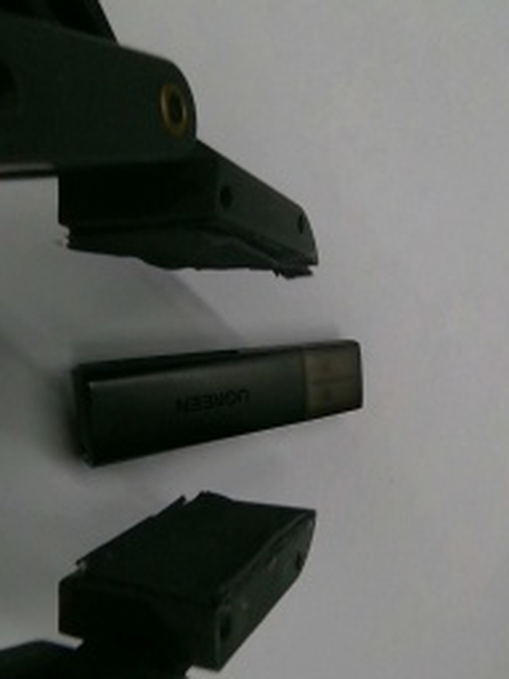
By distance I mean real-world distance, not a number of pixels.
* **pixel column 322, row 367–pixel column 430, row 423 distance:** 4.5cm
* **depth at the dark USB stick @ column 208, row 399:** 11.1cm
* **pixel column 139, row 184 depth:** 7.2cm
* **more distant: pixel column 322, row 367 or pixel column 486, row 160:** Pixel column 486, row 160
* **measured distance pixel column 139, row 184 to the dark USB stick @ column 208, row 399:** 5.0cm
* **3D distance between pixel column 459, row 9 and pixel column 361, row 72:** 3.9cm
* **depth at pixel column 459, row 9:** 14.9cm
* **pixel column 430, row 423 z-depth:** 15.1cm
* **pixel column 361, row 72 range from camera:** 13.5cm
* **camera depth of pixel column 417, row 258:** 14.6cm
